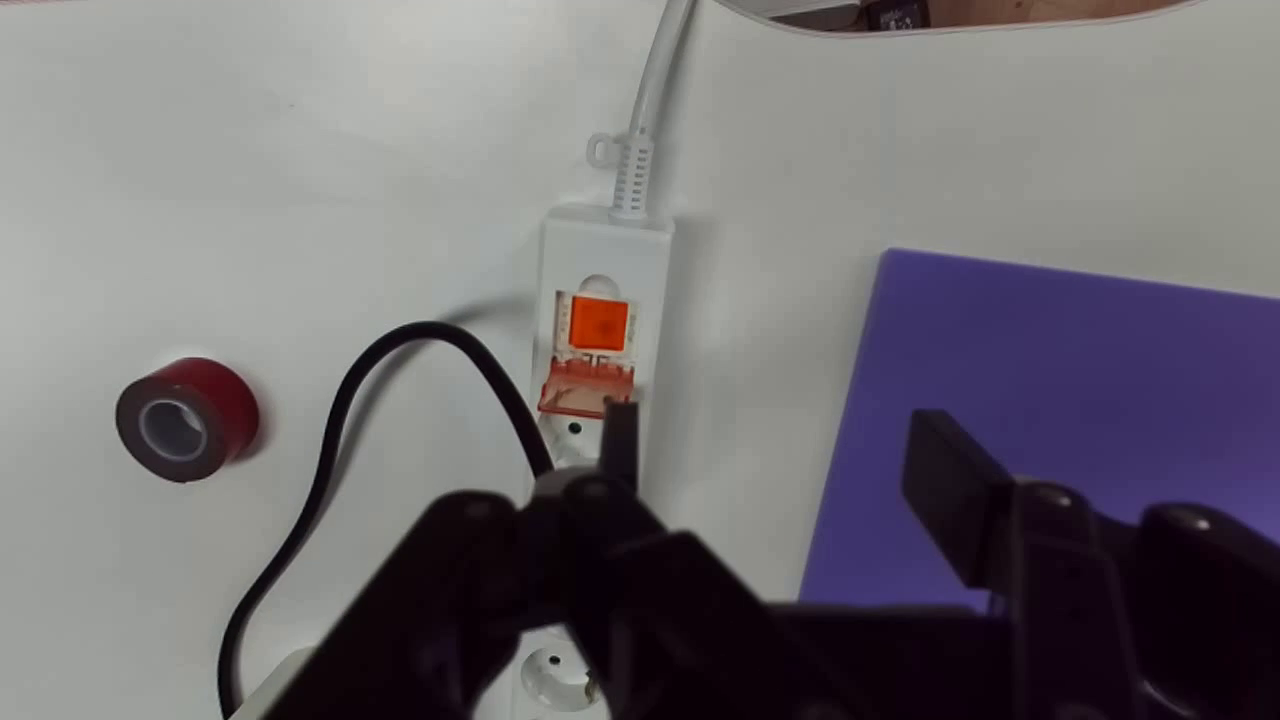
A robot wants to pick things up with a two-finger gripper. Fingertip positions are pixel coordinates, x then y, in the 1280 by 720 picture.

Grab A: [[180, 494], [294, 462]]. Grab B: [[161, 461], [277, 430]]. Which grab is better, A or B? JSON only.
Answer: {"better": "B", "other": "slips"}

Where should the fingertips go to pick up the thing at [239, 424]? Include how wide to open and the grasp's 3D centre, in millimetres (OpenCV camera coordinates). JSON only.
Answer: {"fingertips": [[144, 347], [251, 473]], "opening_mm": 72, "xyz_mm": [-203, 22, 334]}

